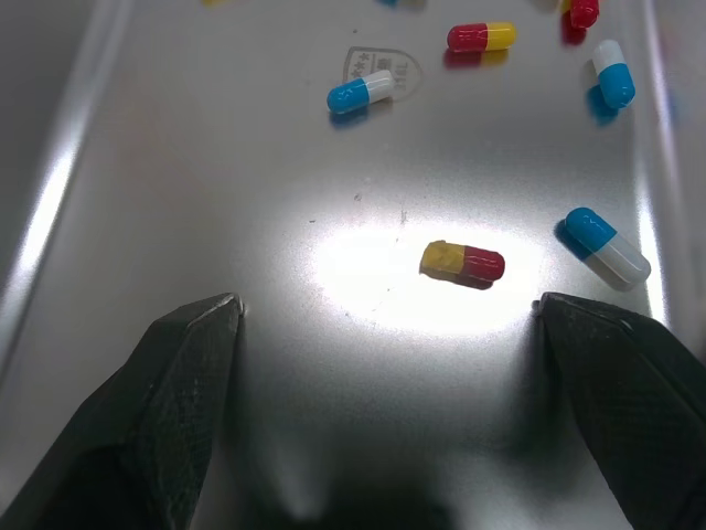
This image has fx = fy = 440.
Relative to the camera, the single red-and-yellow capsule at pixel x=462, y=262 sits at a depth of 10.3 cm.
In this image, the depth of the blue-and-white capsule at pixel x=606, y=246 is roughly 10.6 cm.
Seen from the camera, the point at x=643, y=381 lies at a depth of 6.6 cm.
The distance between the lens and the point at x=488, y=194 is 11.7 cm.
